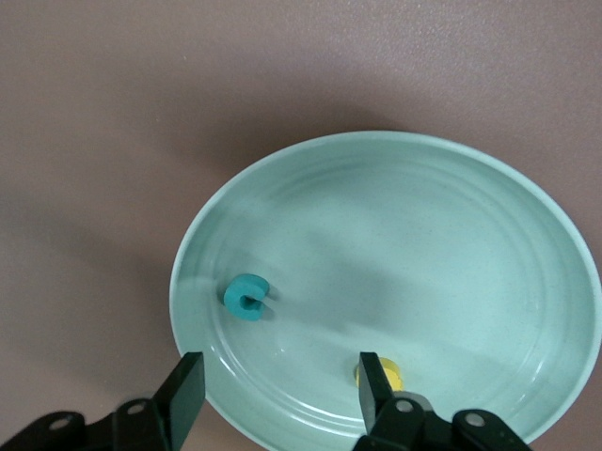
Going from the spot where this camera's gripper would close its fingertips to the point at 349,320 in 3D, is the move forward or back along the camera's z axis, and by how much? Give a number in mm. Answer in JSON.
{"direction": "forward", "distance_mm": 32}

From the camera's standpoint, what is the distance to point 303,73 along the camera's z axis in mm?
155

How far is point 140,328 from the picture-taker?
0.226 m

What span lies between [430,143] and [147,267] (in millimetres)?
163

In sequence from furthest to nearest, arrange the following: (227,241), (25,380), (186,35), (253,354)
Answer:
(25,380)
(253,354)
(227,241)
(186,35)

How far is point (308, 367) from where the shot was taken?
0.695 feet

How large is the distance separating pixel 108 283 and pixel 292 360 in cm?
11.8

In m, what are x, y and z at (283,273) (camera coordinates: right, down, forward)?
(-0.011, 0.023, 0.190)

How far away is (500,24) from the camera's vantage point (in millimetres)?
138

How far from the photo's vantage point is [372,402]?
0.125 metres

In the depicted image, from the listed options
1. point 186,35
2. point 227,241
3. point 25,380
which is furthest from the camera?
point 25,380

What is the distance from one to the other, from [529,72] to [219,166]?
0.138 metres

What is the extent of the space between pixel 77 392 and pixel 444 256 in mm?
266

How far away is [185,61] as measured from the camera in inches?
6.32

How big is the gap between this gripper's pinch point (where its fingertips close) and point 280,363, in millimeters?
50

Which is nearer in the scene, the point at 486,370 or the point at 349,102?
the point at 349,102

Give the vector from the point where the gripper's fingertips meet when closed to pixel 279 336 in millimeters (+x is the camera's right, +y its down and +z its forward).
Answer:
(-3, -2, 42)

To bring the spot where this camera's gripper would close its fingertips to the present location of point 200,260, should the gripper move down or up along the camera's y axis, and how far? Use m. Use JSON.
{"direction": "up", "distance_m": 0.047}

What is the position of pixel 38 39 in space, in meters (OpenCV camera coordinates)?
(-0.122, -0.087, 0.166)

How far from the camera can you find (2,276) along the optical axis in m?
0.226

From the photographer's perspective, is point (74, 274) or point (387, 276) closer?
point (387, 276)

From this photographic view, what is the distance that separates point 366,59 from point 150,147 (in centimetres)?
11.0

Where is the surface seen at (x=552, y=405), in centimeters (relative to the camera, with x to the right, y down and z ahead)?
(11.9, 8.4, 17.3)

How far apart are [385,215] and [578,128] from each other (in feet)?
0.281

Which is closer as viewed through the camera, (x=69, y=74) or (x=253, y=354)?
(x=69, y=74)

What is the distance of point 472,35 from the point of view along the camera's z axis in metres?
0.141

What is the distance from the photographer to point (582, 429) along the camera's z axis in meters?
0.207
